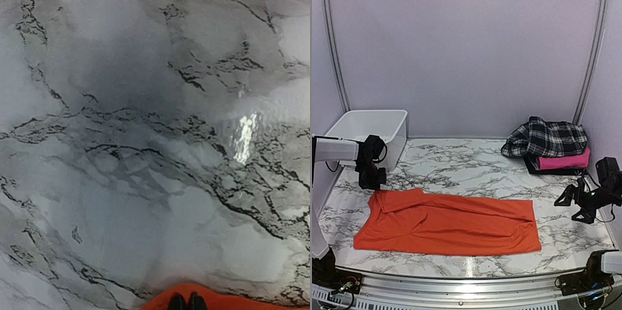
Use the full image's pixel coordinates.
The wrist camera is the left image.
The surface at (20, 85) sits eleven centimetres from the camera.
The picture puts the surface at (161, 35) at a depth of ten centimetres.
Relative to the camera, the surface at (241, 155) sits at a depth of nine centimetres.
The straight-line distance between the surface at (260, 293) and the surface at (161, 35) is twelve centimetres.
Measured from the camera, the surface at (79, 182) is ten centimetres away.
